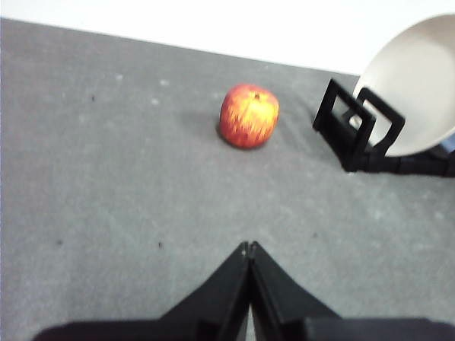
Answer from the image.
Compute the distance between the fingertips and the apple. [cm] Digits only. -> 28.1
